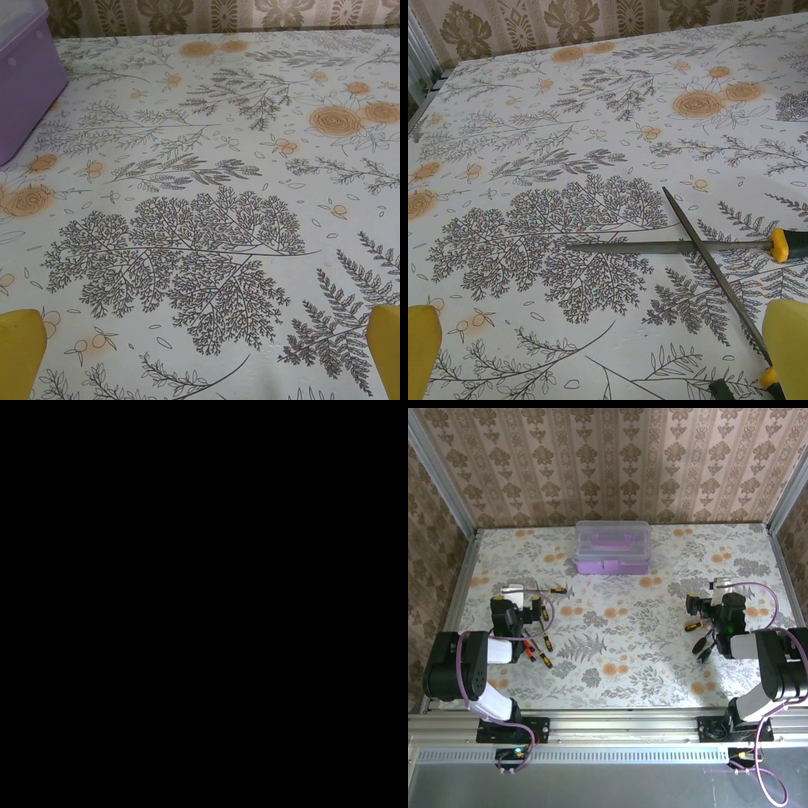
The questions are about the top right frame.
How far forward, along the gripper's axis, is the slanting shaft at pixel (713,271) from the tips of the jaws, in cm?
6.7
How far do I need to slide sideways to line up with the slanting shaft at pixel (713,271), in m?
0.060 to the right
